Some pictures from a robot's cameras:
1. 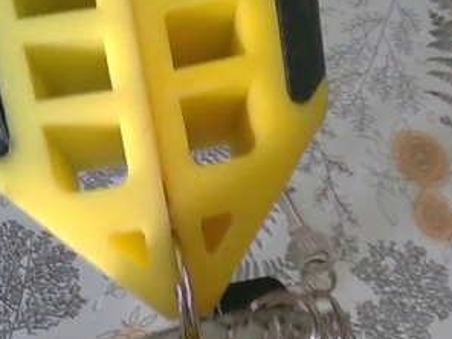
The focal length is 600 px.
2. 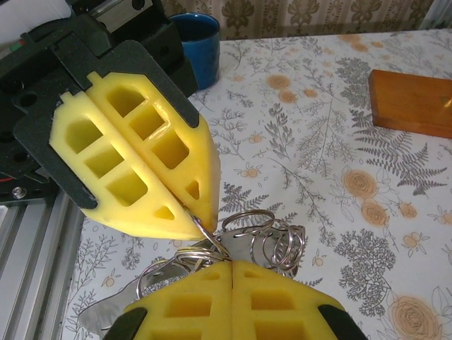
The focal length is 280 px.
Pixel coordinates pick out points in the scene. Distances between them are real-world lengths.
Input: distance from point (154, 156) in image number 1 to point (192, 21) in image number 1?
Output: Roughly 0.020 metres
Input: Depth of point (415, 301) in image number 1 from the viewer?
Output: Roughly 0.325 metres
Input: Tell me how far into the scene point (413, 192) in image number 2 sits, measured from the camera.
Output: Roughly 0.324 metres
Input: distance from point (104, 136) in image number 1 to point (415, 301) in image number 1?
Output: Roughly 0.278 metres
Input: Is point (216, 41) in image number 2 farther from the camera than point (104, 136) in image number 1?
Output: Yes
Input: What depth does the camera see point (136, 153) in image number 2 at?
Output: Roughly 0.092 metres
